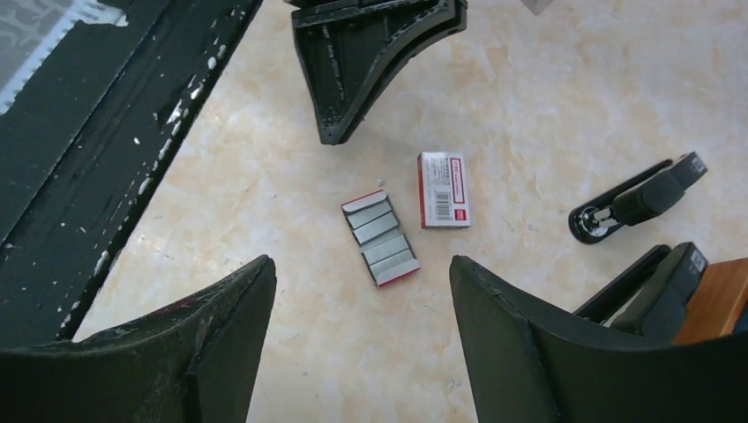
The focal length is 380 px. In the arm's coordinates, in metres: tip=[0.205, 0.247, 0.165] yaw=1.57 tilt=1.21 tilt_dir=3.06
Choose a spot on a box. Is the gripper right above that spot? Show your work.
Box: pixel (443, 178)
Spot straight below the gripper: (323, 304)
Error right in the image ≈ 0.096 m
Error up in the image ≈ 0.108 m
Image right, in the arm's axes = (cos(yaw), sin(yaw)) = (cos(1.57), sin(1.57)) = (0.001, 1.000)
Image up, in the arm's axes = (-sin(yaw), cos(yaw)) = (-1.000, 0.001)
Move = error right × image right + error up × image up = 0.096 × (0.001, 1.000) + 0.108 × (-1.000, 0.001) = (-0.108, 0.096) m
New position = tip + move = (0.205, 0.247) + (-0.108, 0.096) = (0.097, 0.343) m
Length of the move = √((-0.108)² + 0.096²) = 0.144 m
Lined up (within 0.02 m)? 0.144 ≥ 0.02, so no
